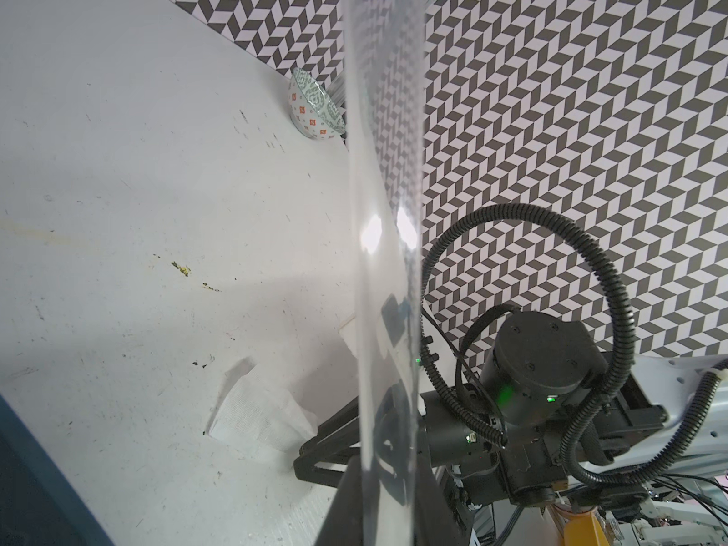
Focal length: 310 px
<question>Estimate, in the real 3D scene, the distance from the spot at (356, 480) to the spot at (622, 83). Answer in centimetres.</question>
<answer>74.7 centimetres.</answer>
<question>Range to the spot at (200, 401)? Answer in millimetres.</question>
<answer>224 millimetres.</answer>
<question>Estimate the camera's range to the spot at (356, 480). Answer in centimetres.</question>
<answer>7.5 centimetres.</answer>
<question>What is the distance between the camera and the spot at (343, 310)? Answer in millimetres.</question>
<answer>423 millimetres.</answer>
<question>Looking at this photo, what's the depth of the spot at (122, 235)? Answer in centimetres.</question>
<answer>23.8 centimetres.</answer>
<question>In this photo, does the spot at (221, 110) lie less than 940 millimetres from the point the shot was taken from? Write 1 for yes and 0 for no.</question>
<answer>1</answer>
